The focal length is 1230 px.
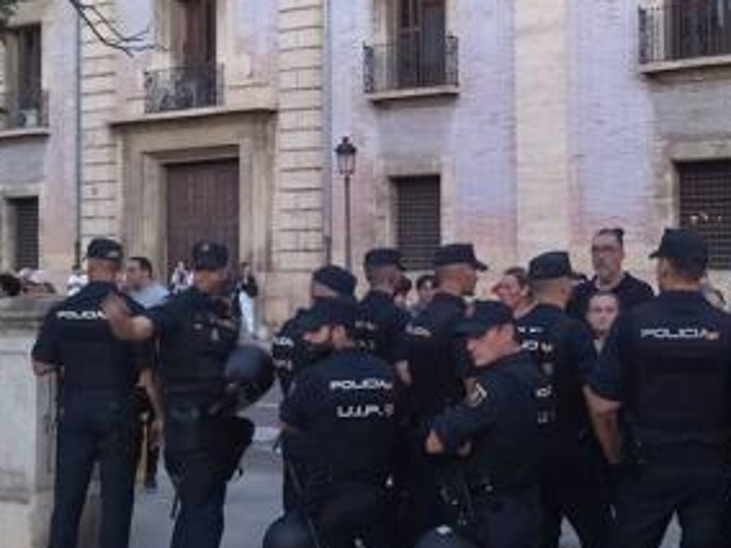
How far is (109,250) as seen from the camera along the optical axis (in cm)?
682

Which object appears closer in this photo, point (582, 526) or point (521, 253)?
point (582, 526)

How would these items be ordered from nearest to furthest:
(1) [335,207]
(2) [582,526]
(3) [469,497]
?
(3) [469,497] < (2) [582,526] < (1) [335,207]

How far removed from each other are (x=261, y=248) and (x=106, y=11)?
630 cm

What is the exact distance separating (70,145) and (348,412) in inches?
889

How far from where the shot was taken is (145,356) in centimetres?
661

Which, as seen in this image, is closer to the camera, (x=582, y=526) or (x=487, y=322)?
(x=487, y=322)

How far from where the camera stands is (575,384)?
556 cm

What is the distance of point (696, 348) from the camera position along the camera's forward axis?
4661mm

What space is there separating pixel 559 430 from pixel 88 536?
315cm

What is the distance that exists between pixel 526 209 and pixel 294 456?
50.0 feet

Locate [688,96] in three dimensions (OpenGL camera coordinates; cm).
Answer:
(497, 274, -1869)

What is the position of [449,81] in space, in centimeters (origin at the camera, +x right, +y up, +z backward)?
(145, 332, -2125)

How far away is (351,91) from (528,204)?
4355 mm

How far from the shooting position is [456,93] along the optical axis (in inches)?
831

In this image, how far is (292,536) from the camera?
5096mm

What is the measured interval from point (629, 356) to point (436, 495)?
1275mm

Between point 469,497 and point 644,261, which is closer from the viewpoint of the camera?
point 469,497

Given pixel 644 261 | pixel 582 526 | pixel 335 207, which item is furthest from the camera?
pixel 335 207

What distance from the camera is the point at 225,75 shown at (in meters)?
24.2

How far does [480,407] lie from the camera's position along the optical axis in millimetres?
4677

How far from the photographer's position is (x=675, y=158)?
1884 cm

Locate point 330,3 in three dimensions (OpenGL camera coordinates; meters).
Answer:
(-0.61, 4.92, -22.75)
